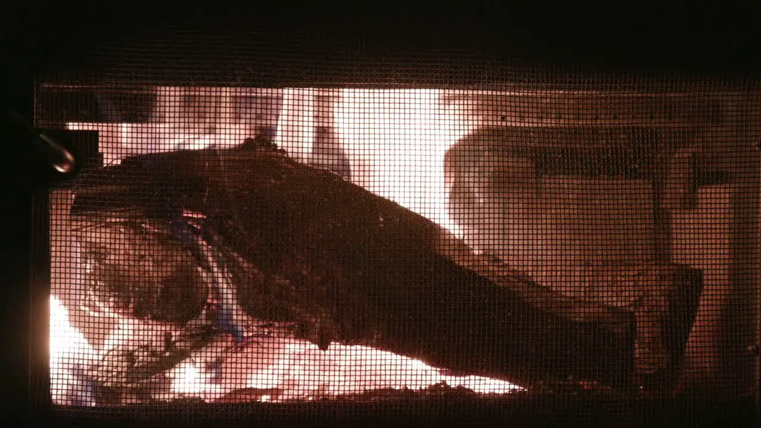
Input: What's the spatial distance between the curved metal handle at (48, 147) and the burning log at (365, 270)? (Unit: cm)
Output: 21.5 centimetres.
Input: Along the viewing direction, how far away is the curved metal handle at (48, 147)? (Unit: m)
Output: 0.432 metres.
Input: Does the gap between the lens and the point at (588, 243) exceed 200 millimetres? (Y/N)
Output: Y.
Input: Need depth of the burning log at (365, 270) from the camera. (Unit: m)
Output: 0.465 metres.
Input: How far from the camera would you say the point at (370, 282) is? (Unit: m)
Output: 0.465 metres.
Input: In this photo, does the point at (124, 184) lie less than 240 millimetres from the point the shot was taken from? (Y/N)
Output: N.
